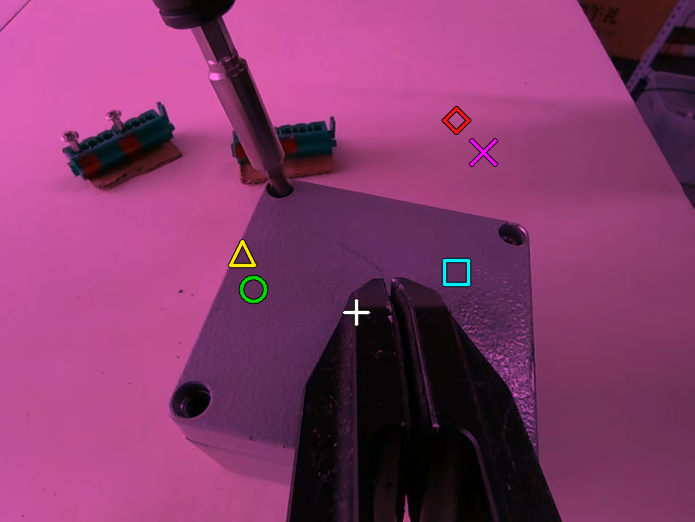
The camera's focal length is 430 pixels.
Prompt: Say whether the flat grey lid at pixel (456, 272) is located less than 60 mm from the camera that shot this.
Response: No.

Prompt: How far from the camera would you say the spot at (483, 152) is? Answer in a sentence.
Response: I'd estimate 220 mm.

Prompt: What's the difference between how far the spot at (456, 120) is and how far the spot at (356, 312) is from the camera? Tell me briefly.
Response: Roughly 150 mm farther from the camera.

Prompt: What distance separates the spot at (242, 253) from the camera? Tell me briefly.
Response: 110 mm or so.

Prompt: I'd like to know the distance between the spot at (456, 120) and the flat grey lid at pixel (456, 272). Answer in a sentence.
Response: It comes to 150 mm.

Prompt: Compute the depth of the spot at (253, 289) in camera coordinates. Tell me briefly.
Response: Somewhere near 104 mm.

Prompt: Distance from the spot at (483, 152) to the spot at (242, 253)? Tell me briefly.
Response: Just about 156 mm.

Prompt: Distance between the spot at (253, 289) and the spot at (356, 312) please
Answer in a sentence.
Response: I'd say 32 mm.

